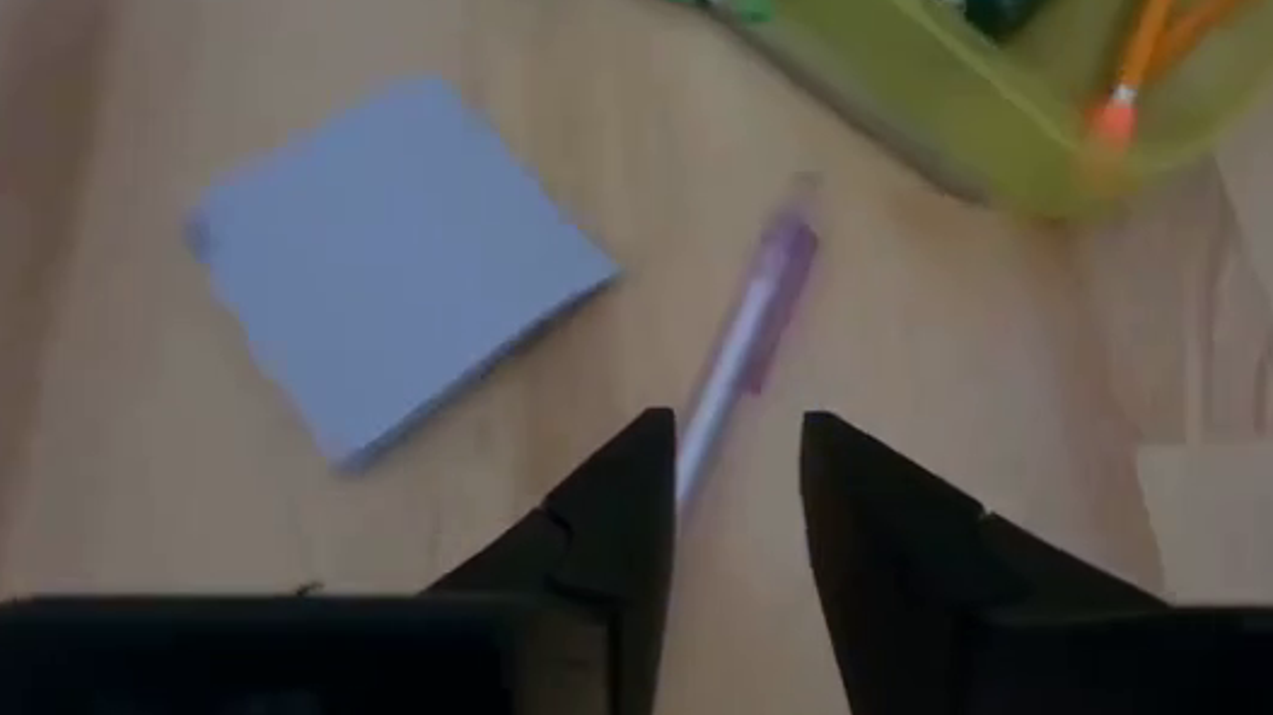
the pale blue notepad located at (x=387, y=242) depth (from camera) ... 18cm
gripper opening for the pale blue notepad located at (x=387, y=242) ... 7cm
